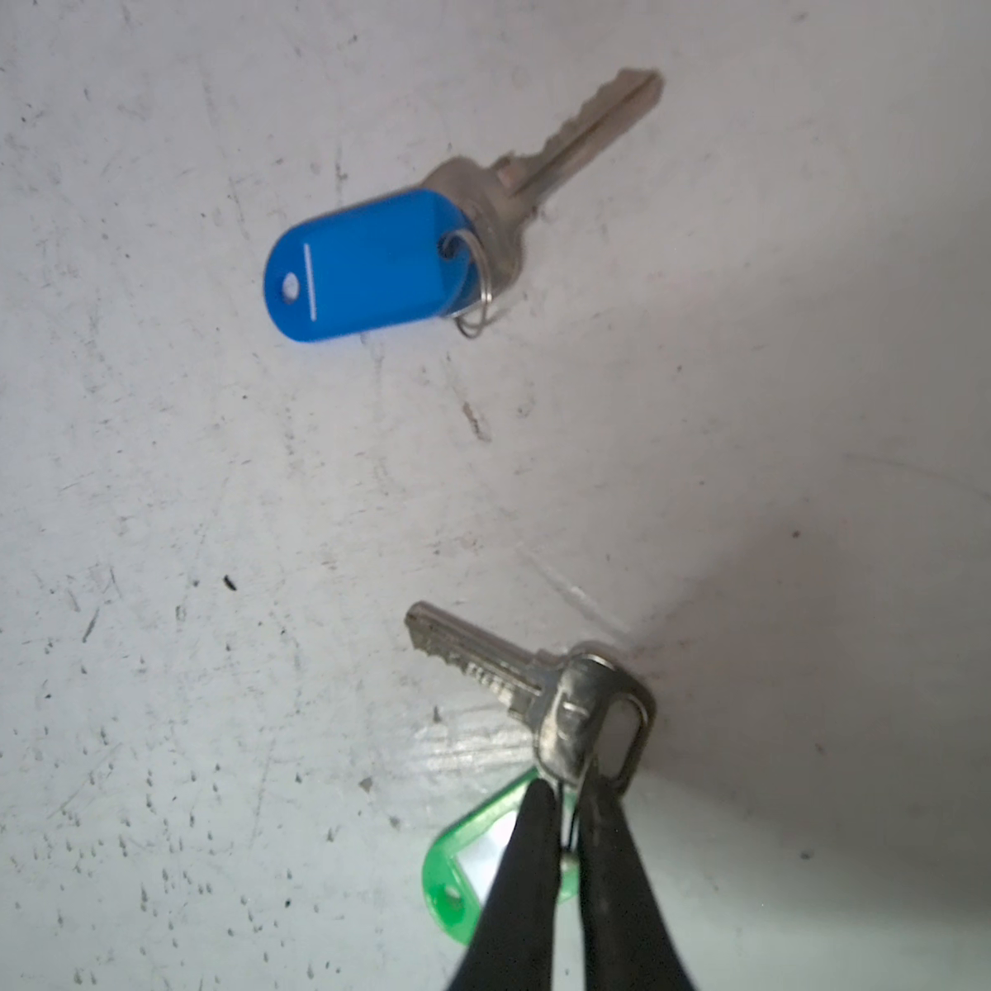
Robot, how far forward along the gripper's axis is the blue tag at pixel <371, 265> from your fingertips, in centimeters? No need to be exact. 5
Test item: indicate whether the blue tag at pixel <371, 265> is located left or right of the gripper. left
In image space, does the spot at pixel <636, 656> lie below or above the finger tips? above
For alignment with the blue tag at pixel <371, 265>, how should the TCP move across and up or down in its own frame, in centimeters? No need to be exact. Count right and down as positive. (-4, -8)
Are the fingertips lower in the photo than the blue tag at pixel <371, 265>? yes
